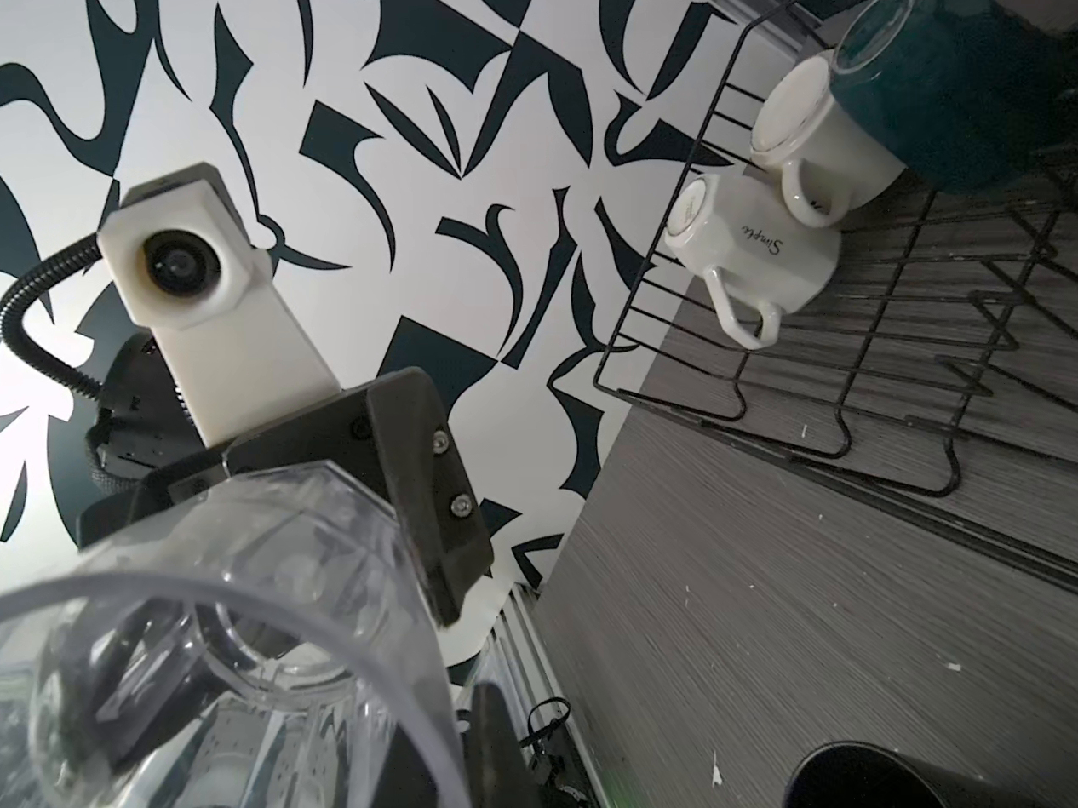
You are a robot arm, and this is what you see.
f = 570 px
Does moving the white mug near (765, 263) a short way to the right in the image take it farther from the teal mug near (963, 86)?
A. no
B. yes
A
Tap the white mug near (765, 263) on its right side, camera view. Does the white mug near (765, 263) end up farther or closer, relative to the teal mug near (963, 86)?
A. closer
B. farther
B
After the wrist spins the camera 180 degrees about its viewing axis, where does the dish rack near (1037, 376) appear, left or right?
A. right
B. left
B
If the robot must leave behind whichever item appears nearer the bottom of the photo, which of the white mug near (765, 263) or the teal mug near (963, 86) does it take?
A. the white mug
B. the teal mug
B
